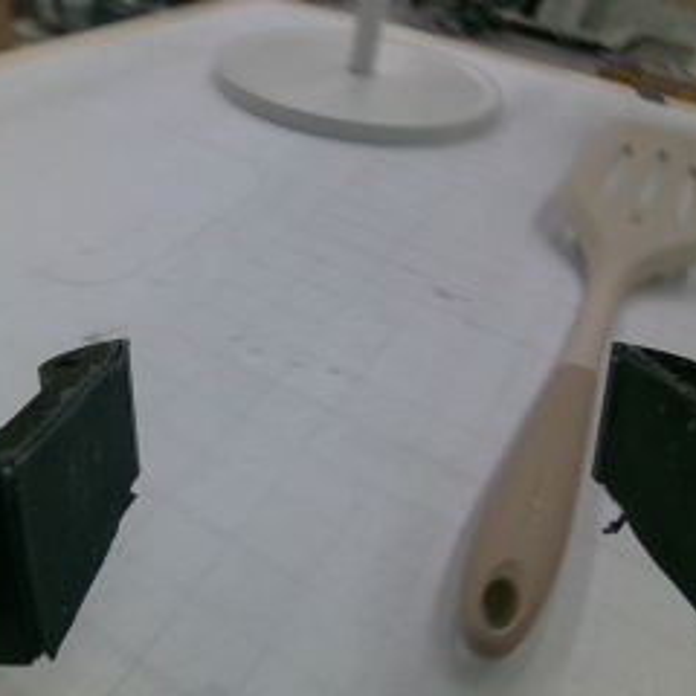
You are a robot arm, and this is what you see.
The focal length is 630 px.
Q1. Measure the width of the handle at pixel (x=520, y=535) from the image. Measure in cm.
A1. 2 cm.

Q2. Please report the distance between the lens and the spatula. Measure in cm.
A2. 34 cm.

